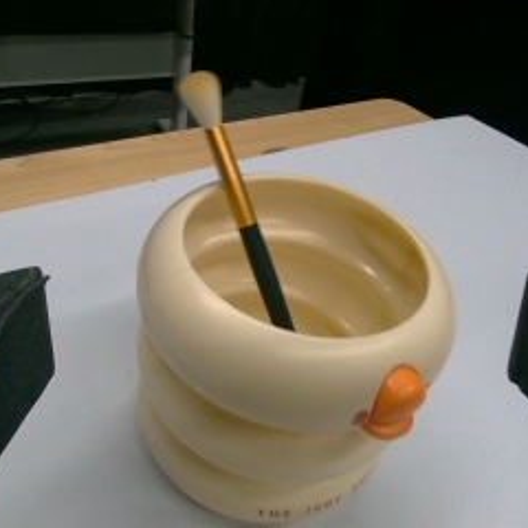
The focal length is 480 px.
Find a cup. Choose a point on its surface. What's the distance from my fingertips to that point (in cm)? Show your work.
Where the fingertips would meet: at (272, 296), depth ≈ 11.4 cm
Cup: at (273, 405), depth ≈ 12.5 cm
Forward = object depth - fingertip depth = 12.5 - 11.4 = 1.1 cm
Right of the fingertips ≈ 0.1 cm
Down from the fingertips ≈ 3.0 cm
Total distance = √(forward² + right² + down²) = √(1.1² + 0.1² + 3.0²) = 3.2 cm
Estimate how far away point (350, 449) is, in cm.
14.5
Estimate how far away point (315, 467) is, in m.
0.146
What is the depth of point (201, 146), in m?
0.438
